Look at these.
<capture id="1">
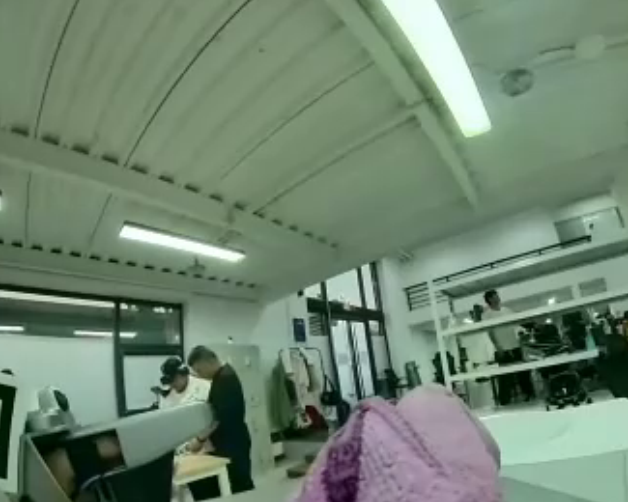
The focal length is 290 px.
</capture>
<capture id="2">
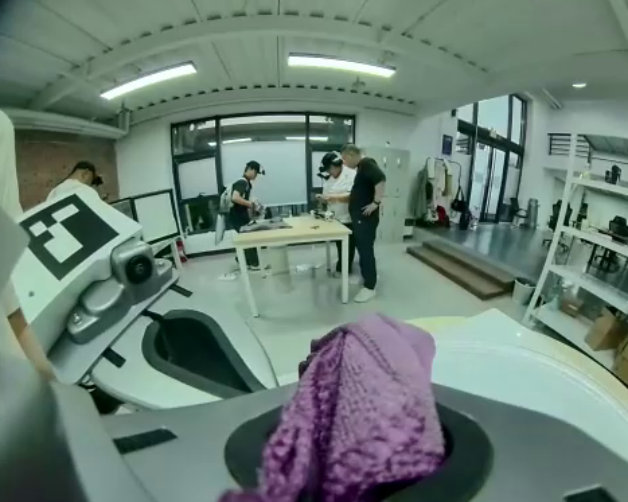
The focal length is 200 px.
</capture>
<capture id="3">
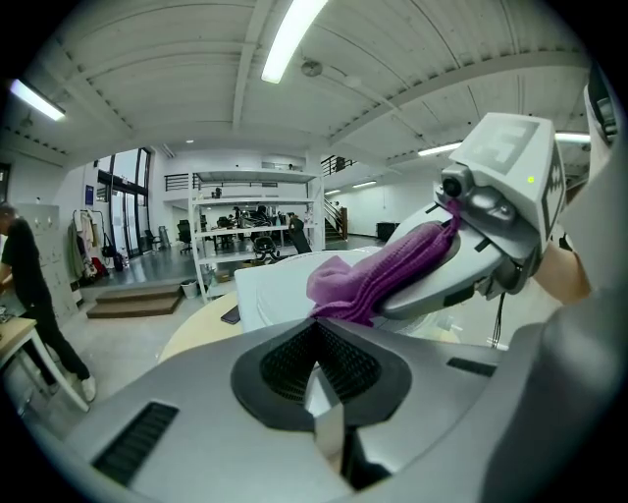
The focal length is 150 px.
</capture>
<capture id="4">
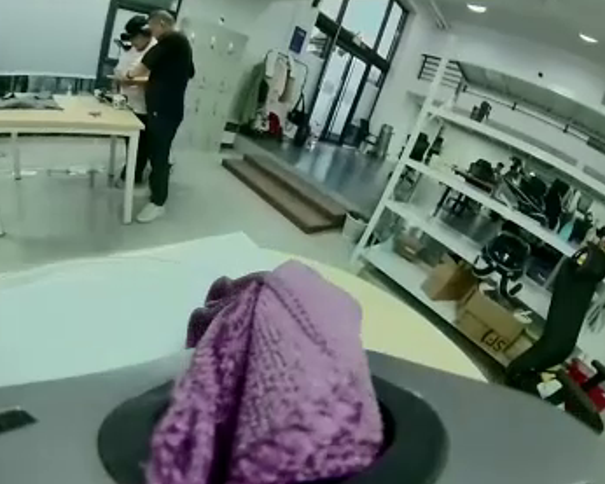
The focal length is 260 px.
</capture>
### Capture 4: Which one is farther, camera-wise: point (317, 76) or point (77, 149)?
I think point (317, 76).

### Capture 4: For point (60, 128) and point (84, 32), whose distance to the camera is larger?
Point (84, 32), I'd say.

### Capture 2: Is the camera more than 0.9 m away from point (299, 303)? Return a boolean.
true

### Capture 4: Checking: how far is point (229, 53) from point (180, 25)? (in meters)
They're about 0.79 m apart.

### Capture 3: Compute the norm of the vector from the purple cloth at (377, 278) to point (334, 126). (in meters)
roughly 3.24 m

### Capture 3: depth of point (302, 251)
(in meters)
It's about 1.76 m away.

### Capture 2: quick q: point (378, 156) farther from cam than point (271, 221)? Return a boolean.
true

